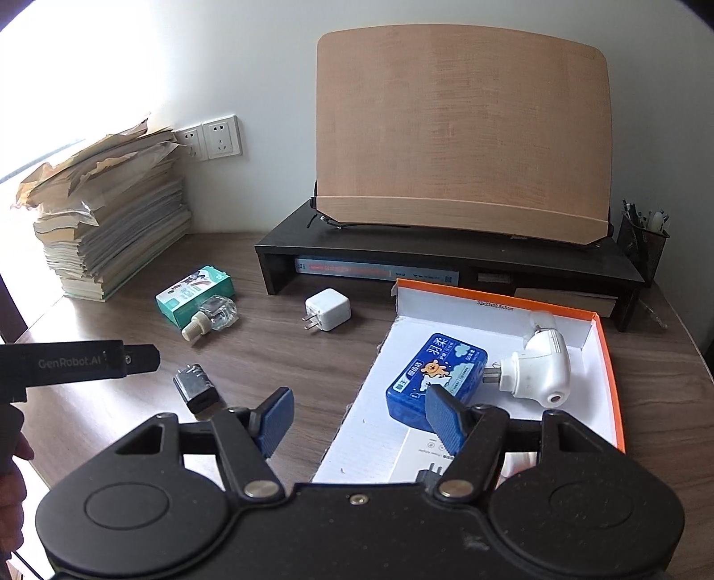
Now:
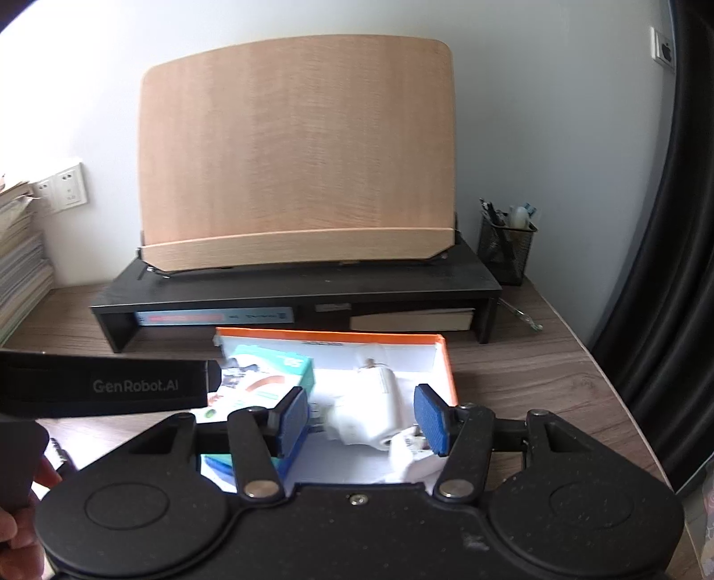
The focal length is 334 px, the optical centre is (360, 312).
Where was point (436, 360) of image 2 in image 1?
[590, 336]
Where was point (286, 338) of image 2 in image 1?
[463, 297]
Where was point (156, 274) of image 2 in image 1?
[328, 223]
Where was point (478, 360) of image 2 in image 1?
[616, 345]
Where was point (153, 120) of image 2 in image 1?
[332, 81]
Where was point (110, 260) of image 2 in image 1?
[259, 212]
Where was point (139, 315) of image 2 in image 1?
[299, 262]
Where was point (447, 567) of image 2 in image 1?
on the gripper
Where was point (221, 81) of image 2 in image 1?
[403, 55]
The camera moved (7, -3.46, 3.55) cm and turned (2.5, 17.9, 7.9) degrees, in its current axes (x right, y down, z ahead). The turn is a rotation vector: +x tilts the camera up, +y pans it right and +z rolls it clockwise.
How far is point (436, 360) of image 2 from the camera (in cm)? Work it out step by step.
In image 1: (590, 336)
Lens distortion: too large to triangulate
Depth by eye ~ 31.8 cm
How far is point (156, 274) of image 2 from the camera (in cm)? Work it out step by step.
In image 1: (328, 223)
Lens distortion: too large to triangulate
Depth by eye ~ 36.7 cm
